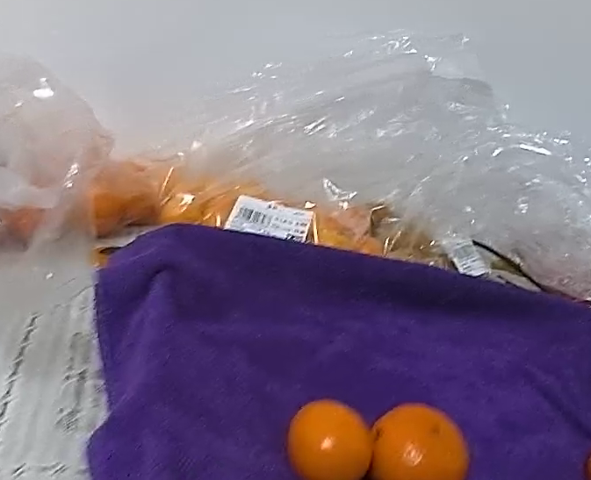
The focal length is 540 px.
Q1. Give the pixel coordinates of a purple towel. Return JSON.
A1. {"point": [305, 338]}

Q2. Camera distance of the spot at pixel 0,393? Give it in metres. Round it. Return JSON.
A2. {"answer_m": 0.20}

